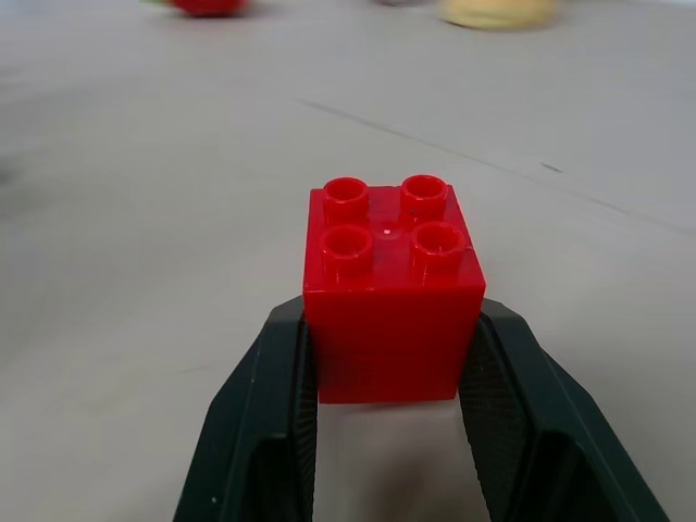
Estimate how far from the lens the red cube @ x=392, y=287 is. (Unit: centimetres) Tell me briefly.

About 7.1 cm.

Work out how far the point at x=538, y=390 is from the camera's viewpoint. (Unit: centimetres) Tell me briefly.

Maybe 6.2 cm.

Is distance camera to the point at x=465, y=444 smaller than 4 cm? (Y/N)

N

Please determine how far apart the red cube @ x=392, y=287 and the point at x=465, y=444 are. (Unit: centimetres) Tell me briefly.

Best guess: 4.1 cm.

The point at x=351, y=196 to the point at x=362, y=472, how far (centimetres)? Tell me briefly.

Estimated: 5.6 cm.

